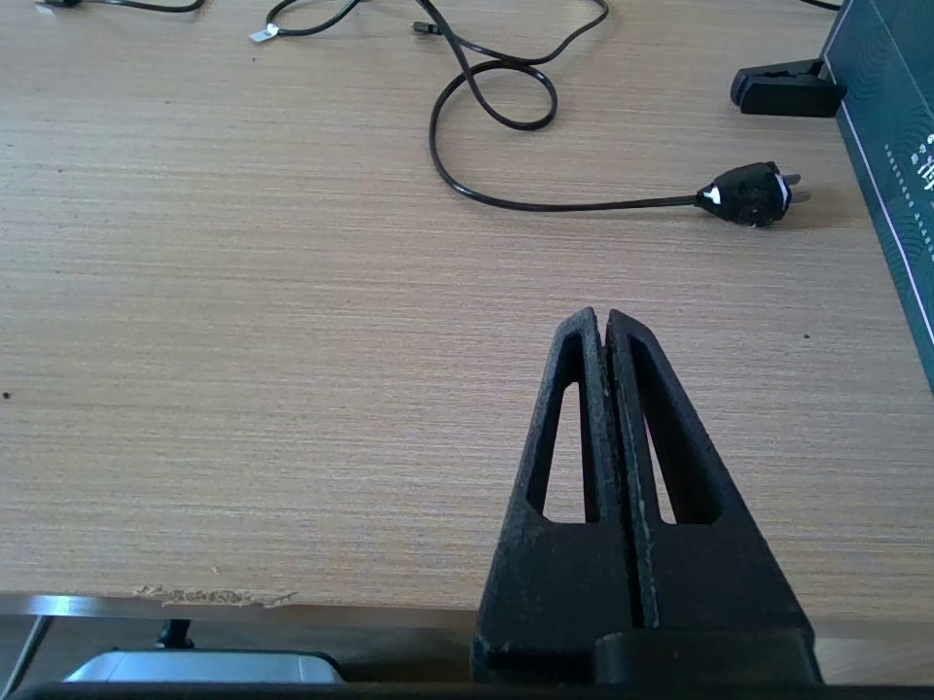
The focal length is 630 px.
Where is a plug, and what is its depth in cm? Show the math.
Location: (747, 197)
Edge pixels: (713, 181), (790, 203)
Size in pixels = √((790 − 713)² + (203 − 181)²) = 80 px
Physical size ≈ 4.2 cm
Distance from the camera = focal length × physical size ÷ size in pixels = 630 × 4.2 ÷ 80 = 33.1 cm
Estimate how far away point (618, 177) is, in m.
0.358
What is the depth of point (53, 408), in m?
0.276
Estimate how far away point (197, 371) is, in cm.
28.8
